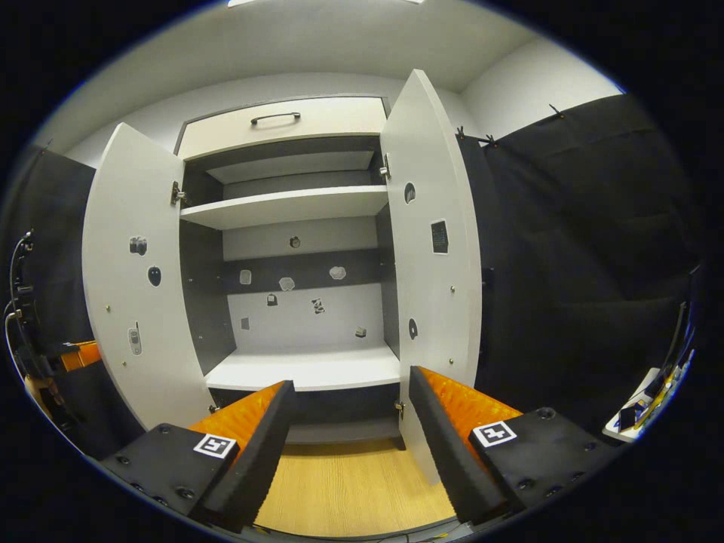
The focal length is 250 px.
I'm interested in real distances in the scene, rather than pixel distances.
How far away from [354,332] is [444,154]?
400mm

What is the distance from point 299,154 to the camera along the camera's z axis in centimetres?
32.7

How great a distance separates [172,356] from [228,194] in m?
0.355

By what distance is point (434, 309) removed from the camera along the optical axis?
193 millimetres

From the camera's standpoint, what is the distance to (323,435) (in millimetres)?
311

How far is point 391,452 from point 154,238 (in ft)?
1.722

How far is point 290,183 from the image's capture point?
42.9 centimetres

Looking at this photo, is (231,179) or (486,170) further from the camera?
(486,170)

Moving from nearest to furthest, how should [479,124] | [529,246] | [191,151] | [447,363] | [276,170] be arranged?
[447,363], [191,151], [276,170], [529,246], [479,124]

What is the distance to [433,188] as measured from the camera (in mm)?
171

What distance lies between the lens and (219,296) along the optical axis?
38.0 cm

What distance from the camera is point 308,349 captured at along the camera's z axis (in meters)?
0.428

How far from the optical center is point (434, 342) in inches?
7.76

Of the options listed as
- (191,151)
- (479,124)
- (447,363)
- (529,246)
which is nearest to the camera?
(447,363)

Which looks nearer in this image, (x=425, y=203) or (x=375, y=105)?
(x=425, y=203)

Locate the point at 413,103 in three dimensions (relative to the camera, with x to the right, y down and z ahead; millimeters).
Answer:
(50, -170, 164)

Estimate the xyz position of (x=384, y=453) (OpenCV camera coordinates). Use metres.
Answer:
(0.049, 0.376, 0.321)

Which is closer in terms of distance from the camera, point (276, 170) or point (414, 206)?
point (414, 206)

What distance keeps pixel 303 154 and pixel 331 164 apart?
0.254 ft

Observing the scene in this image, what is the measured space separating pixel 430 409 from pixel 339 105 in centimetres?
38.8

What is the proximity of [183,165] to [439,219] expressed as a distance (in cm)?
33.5

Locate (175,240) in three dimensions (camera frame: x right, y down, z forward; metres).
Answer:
(-0.235, -0.047, 0.238)

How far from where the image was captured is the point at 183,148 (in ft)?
0.758
